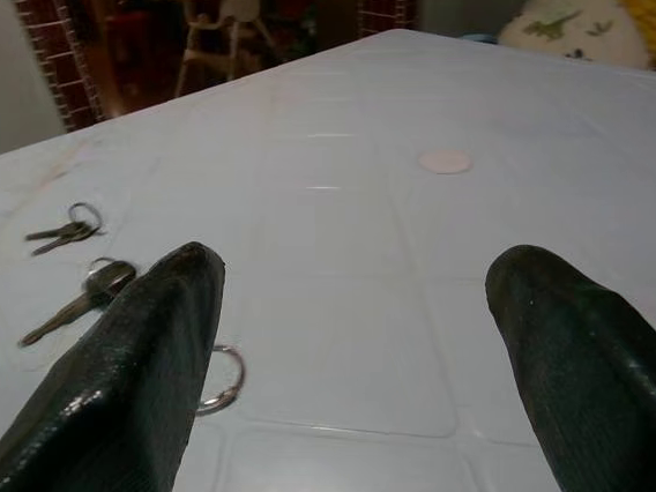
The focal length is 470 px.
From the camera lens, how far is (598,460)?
0.226 ft

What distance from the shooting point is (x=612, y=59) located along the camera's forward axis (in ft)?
3.38

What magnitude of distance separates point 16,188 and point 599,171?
536 millimetres

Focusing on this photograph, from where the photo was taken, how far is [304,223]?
14.36 inches

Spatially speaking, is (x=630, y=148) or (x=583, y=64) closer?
(x=630, y=148)

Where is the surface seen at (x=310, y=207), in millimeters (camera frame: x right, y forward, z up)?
(-15, 383, 32)

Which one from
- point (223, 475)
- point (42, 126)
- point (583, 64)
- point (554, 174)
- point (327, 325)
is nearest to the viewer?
point (223, 475)

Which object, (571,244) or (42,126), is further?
(42,126)

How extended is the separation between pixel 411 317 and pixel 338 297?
0.152 feet

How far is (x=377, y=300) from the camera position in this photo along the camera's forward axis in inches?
11.47

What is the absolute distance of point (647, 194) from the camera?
0.38 m

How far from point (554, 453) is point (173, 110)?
1.969ft

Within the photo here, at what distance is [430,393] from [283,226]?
175 mm

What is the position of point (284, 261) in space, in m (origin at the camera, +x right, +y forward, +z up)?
(-0.030, 0.326, -0.011)

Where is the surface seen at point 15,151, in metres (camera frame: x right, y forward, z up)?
(-0.354, 0.518, 0.107)

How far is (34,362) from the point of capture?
0.26 m

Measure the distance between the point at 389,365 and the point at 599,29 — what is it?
1.12 m

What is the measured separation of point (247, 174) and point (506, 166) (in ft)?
0.77

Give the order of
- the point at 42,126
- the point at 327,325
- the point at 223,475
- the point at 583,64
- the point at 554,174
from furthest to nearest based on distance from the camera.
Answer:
the point at 42,126, the point at 583,64, the point at 554,174, the point at 327,325, the point at 223,475

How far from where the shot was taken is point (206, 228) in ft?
1.20

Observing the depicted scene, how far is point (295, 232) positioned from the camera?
35.5 cm

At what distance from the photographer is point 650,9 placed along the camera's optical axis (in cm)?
103.9

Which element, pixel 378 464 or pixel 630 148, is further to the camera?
pixel 630 148
